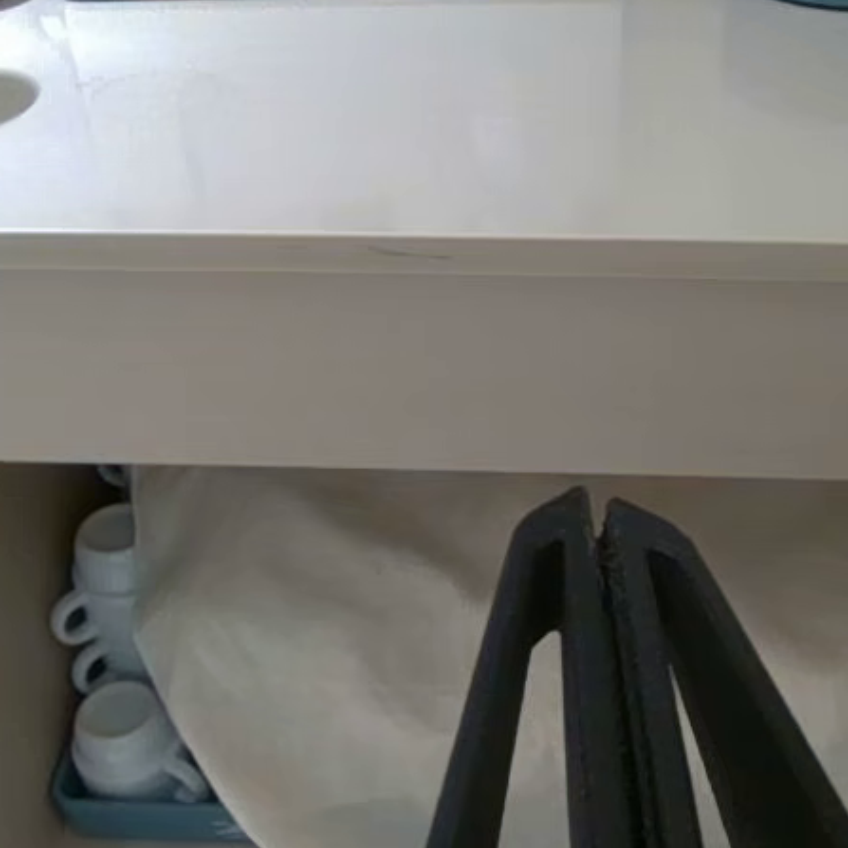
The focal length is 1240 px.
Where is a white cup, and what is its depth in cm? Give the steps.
Position in the image: (131, 761)
Endpoints: (93, 692), (153, 798)
Span in pixels = √((153 − 93)² + (798 − 692)²) = 122 px
Real span ≈ 8.2 cm
Distance = focal length × real span ÷ span in pixels = 1240 × 8.2 ÷ 122 = 83.3 cm
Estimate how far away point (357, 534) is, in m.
0.782
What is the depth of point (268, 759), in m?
0.776
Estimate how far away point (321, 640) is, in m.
0.766
